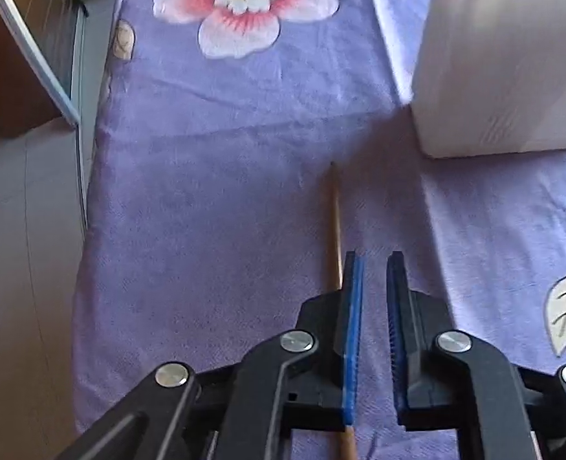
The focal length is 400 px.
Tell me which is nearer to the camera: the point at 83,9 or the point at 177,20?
the point at 177,20

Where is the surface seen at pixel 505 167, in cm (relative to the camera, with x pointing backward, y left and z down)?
(-22.1, -14.0, -3.7)

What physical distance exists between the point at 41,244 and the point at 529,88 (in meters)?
1.24

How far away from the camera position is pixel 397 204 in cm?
22.0

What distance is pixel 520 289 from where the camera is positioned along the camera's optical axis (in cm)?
19.3

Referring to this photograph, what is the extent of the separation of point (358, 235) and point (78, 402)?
0.19m

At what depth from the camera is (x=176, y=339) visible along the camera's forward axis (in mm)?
205

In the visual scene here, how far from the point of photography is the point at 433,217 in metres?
0.21

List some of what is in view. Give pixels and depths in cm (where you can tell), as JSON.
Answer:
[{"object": "purple cloth", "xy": [221, 132], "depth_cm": 25.0}, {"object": "chopstick", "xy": [336, 263]}]

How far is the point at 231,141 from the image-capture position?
247 mm

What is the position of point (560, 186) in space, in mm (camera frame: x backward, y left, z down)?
(-212, -178, -23)

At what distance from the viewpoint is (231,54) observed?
0.28m

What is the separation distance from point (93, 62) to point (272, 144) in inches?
55.08

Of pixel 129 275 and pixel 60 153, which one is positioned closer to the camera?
pixel 129 275

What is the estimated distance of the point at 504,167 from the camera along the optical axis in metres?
0.22

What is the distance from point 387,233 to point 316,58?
140 mm

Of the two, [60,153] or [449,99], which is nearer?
[449,99]

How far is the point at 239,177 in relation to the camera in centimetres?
23.7
